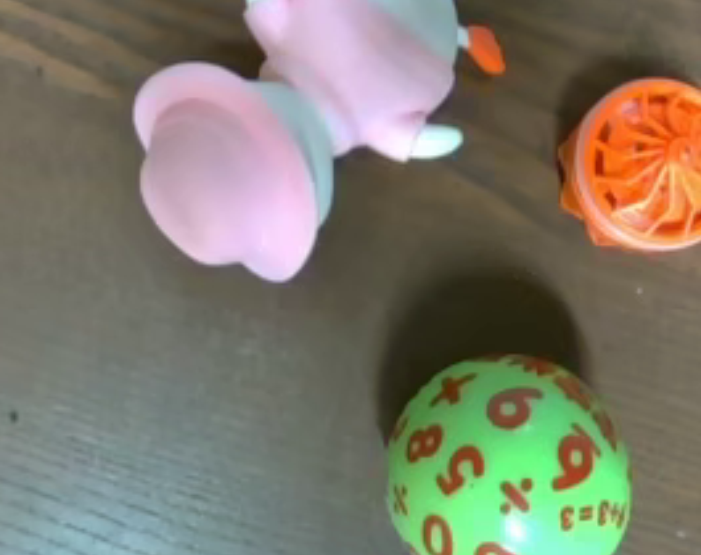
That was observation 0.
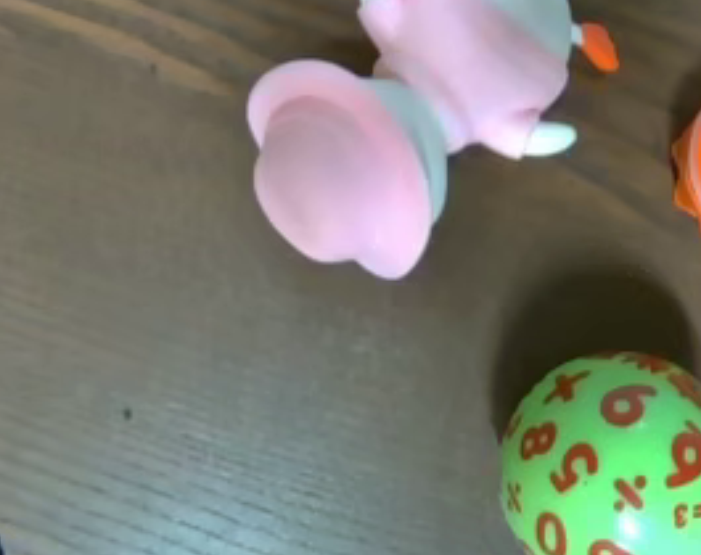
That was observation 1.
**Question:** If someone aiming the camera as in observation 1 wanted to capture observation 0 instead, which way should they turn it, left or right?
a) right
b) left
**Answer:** a

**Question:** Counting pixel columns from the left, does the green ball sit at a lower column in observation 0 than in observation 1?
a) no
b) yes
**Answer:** b

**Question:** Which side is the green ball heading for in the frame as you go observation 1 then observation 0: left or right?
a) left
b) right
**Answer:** a

